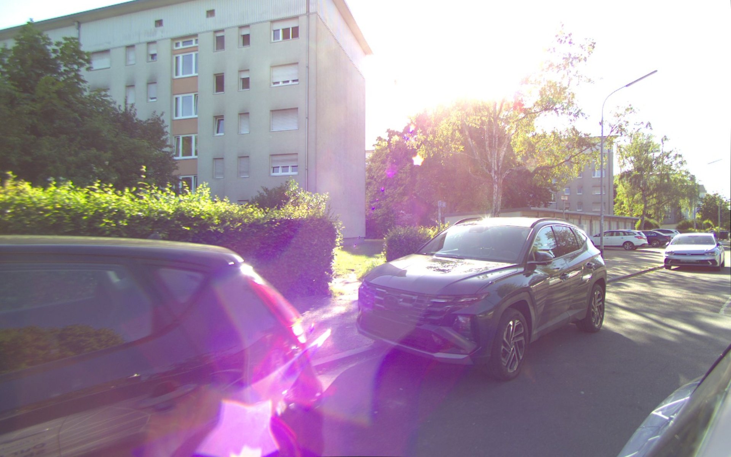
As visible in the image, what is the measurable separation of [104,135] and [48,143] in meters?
1.31

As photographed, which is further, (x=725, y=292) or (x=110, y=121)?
(x=110, y=121)

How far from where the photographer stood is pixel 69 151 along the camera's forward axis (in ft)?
31.1

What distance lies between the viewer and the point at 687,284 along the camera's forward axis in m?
10.1

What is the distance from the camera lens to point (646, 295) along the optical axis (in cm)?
836

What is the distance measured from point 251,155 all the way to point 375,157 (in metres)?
22.8

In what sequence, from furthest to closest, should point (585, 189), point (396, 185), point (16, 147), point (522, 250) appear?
1. point (585, 189)
2. point (396, 185)
3. point (16, 147)
4. point (522, 250)

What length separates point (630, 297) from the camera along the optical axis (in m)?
8.25

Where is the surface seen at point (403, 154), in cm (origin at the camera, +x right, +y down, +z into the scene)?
(519, -813, 4588)

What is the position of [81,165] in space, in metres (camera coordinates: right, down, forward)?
(-6.99, -1.42, 9.46)

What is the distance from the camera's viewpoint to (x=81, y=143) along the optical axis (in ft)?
33.4

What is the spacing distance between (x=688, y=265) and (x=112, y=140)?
21254 millimetres

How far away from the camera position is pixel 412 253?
16.3 feet

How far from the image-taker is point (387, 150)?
140 ft

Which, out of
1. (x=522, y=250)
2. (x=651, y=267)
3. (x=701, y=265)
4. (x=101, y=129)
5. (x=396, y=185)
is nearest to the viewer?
(x=522, y=250)

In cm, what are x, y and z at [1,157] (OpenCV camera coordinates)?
(-804, -144, 847)

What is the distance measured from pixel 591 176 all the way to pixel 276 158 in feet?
193

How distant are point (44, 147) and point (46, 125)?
1.67 metres

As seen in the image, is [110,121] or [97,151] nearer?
[97,151]

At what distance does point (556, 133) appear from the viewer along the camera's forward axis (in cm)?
2351

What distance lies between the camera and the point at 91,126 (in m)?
9.88

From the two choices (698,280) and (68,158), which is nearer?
(68,158)

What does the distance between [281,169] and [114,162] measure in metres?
15.8
